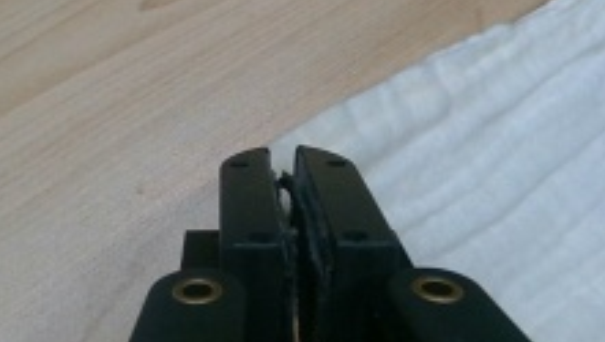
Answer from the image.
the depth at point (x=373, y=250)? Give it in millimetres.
84

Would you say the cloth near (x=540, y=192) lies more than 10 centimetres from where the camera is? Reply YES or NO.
YES

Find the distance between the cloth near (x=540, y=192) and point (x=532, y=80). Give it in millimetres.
37

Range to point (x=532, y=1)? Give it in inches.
7.8

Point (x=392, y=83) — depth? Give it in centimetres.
17.4

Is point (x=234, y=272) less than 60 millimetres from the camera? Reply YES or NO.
NO

